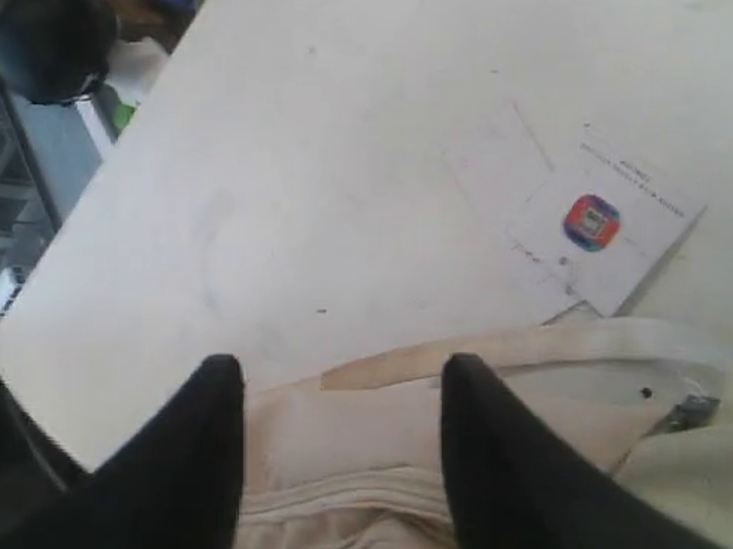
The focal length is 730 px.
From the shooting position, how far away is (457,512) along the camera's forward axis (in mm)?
113

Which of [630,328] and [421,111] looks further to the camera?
[421,111]

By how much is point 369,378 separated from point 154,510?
30.7cm

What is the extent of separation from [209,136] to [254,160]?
6.0 cm

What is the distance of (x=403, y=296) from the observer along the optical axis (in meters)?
0.417

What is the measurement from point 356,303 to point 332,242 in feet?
0.142

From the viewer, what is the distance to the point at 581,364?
1.129 ft

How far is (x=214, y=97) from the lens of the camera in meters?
0.550

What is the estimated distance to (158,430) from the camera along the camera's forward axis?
0.302 ft

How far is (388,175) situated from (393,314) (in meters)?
0.081

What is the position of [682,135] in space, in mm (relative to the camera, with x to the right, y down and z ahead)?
(137, -61, 324)

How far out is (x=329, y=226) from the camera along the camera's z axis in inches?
18.10

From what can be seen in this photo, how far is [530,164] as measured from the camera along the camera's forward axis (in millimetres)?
370

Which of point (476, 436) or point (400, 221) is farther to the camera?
point (400, 221)

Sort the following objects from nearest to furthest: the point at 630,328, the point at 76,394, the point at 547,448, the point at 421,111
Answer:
the point at 547,448 < the point at 630,328 < the point at 421,111 < the point at 76,394

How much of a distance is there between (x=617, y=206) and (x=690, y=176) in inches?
1.29

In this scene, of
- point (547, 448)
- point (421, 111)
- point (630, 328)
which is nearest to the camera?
point (547, 448)

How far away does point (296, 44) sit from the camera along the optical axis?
492mm

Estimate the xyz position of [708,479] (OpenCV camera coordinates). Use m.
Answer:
(0.097, 0.058, 0.223)

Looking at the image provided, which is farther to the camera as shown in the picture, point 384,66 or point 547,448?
point 384,66

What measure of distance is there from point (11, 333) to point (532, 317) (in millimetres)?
544

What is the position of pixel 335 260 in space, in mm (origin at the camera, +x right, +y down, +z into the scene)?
(-19, -9, 454)

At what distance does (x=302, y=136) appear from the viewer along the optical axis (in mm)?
482
